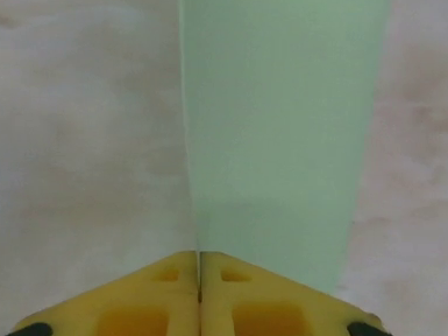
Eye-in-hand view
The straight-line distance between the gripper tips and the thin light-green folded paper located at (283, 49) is 7 centimetres.
